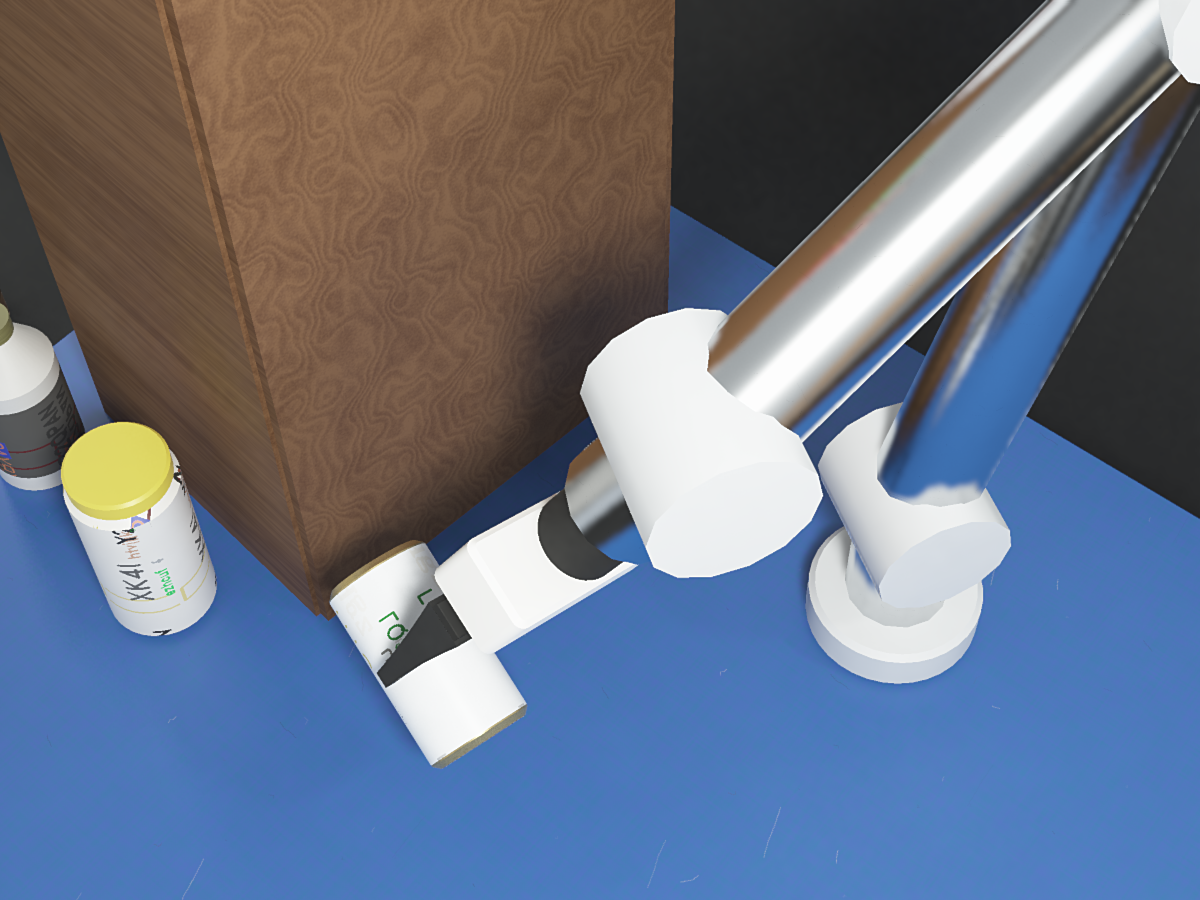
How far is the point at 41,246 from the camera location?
254.7cm

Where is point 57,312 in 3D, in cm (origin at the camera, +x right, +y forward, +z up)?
(-70.6, 247.9, 17.9)

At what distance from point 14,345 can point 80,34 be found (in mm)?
361

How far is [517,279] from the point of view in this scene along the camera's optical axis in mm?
1191

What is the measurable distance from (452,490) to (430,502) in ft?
0.066

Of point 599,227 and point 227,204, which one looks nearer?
point 227,204

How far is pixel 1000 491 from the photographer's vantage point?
4.363ft

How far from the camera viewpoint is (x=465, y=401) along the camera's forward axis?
123.4 cm

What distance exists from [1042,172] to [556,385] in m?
0.520

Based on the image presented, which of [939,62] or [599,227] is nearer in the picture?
[599,227]

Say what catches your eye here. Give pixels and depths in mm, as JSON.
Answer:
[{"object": "jar", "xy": [139, 528], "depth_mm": 1165}]

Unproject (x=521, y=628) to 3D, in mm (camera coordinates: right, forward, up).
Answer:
(-39, 951, -89)

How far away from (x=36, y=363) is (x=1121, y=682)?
0.745m

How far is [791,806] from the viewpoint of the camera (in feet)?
3.911

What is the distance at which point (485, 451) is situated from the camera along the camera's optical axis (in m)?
1.293

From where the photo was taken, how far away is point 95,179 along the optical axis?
1.067 metres

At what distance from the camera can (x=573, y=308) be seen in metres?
1.264

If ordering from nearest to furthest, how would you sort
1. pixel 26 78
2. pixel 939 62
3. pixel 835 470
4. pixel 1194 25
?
1. pixel 1194 25
2. pixel 26 78
3. pixel 835 470
4. pixel 939 62
